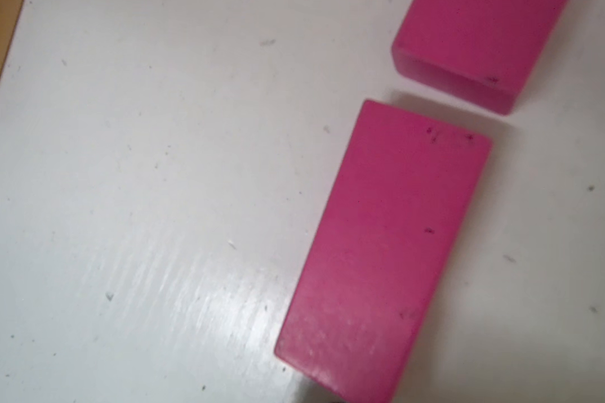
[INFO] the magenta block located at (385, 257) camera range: 84 millimetres.
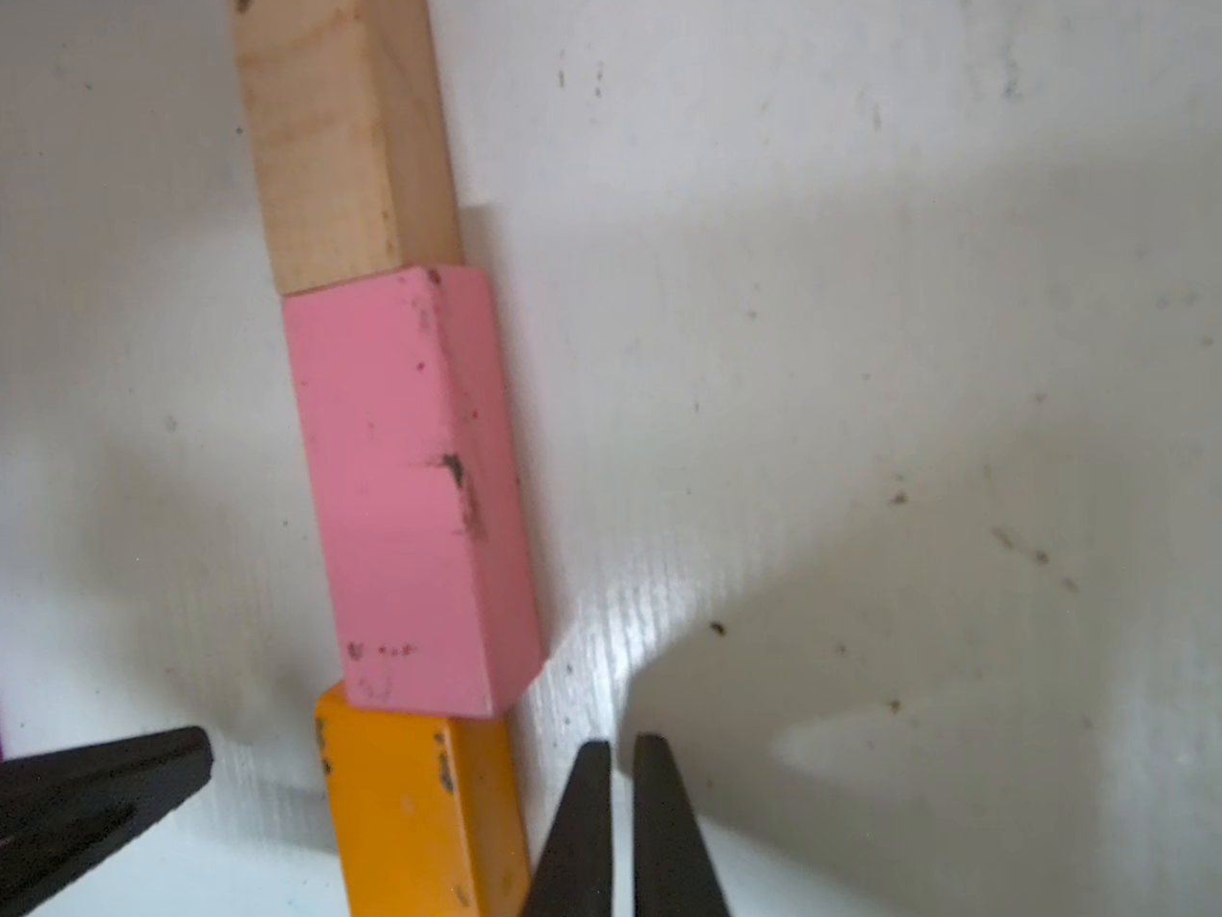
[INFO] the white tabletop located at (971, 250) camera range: 77 millimetres.
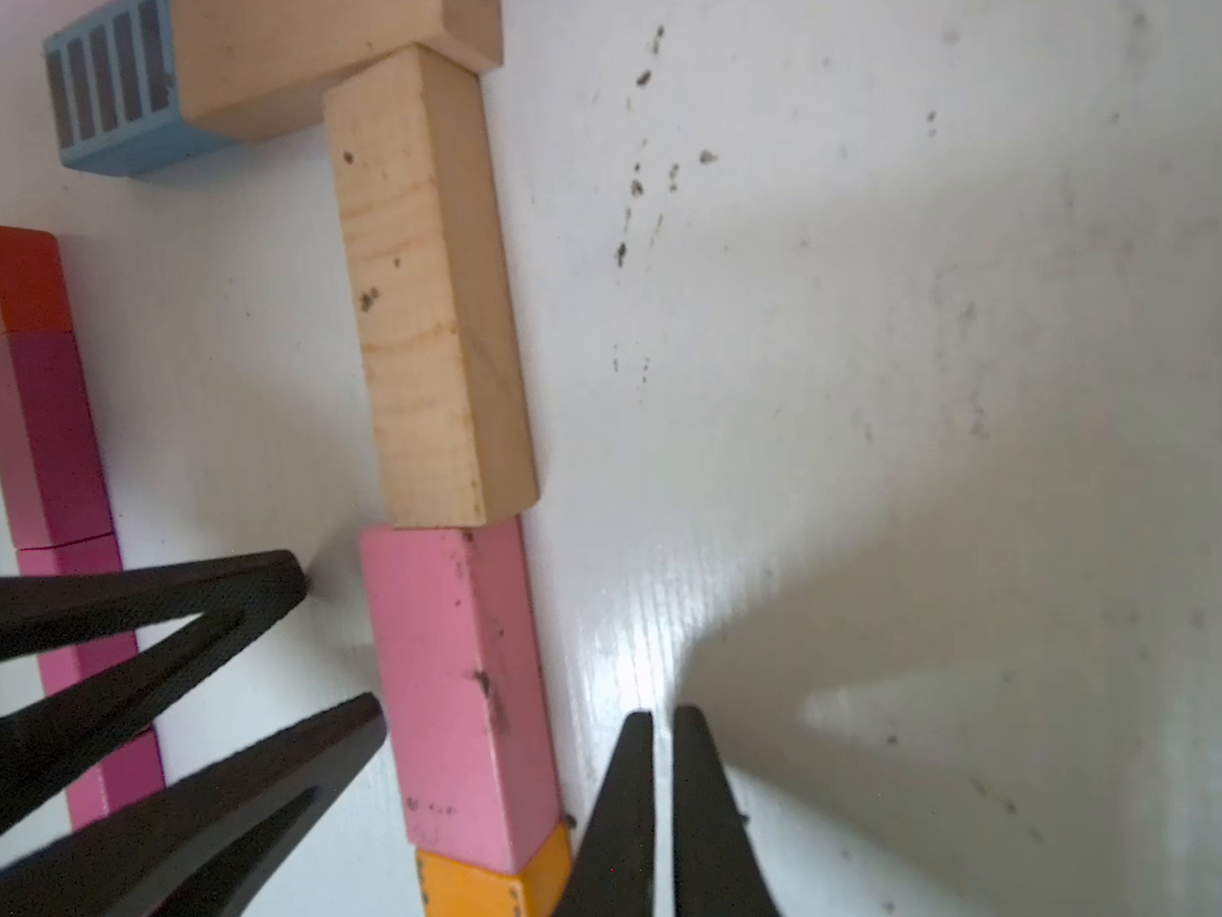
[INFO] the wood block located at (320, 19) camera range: 102 millimetres.
